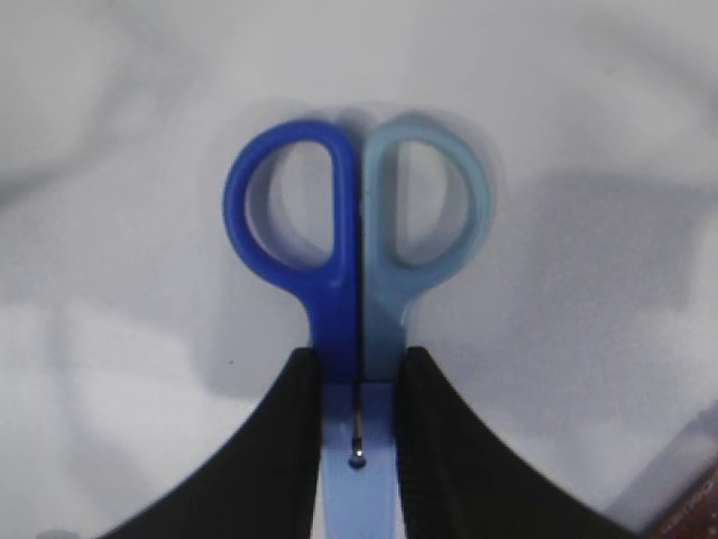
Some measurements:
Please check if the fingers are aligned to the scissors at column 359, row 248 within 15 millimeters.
no
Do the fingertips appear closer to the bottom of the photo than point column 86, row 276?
yes
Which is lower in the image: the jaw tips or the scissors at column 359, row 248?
the jaw tips
